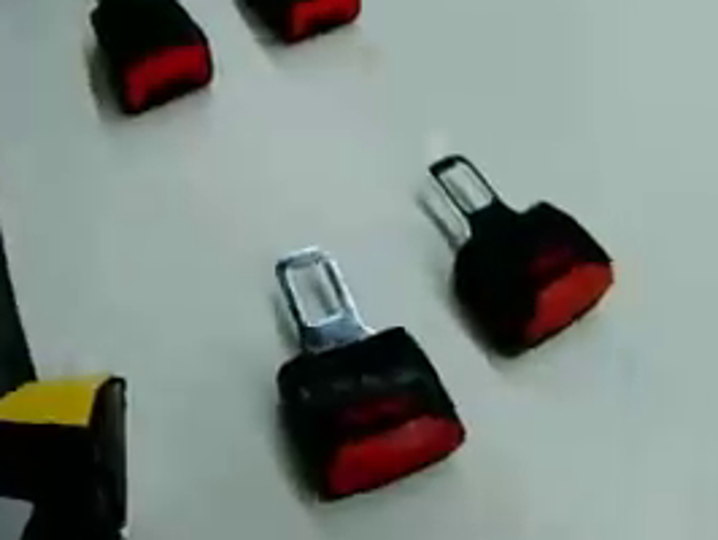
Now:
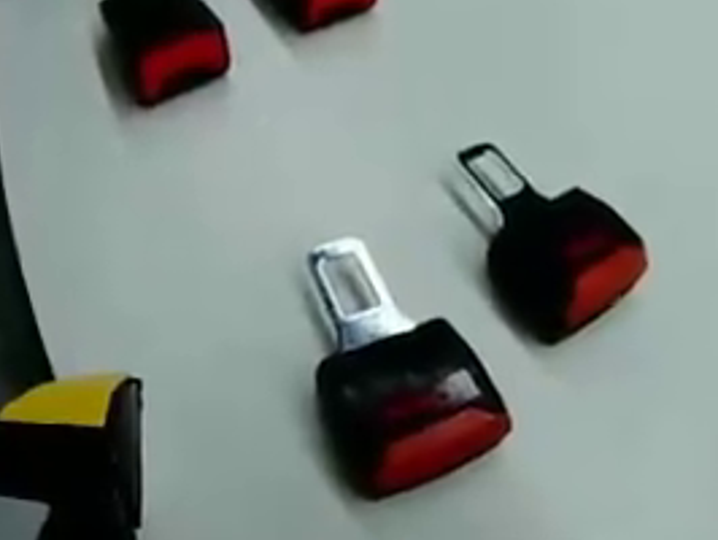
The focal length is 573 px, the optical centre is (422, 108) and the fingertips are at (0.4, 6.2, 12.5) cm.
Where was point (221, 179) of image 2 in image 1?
[200, 187]
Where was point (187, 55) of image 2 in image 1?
[171, 65]
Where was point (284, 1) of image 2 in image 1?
[271, 12]
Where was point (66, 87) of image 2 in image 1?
[56, 95]
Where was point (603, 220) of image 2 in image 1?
[569, 234]
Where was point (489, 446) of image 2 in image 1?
[444, 454]
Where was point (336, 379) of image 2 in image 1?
[296, 382]
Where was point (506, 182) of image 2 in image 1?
[476, 194]
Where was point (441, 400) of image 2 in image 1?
[397, 407]
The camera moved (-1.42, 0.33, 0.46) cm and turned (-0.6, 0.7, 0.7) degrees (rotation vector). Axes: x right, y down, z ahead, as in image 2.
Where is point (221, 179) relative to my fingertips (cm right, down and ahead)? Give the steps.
In image 1: (200, 187)
Lens distortion: too large to triangulate
Estimated depth ≈ 22.8 cm
Right of the camera ≈ -8.4 cm
Down from the camera ≈ 3.0 cm
Offset = (right, down, depth) − fingertips = (-8.4, 3.0, 22.8) − (0.4, 6.2, 12.5) = (-8.8, -3.2, 10.3) cm
Would the fingertips close on that exact spot? no
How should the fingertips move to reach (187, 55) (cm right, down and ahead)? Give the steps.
In image 1: (171, 65)
Lens distortion: too large to triangulate
Estimated depth ≈ 24.4 cm
Right of the camera ≈ -10.7 cm
Down from the camera ≈ -2.4 cm
Offset = (right, down, depth) − fingertips = (-10.7, -2.4, 24.4) − (0.4, 6.2, 12.5) = (-11.1, -8.6, 11.9) cm
Would the fingertips close on that exact spot? no
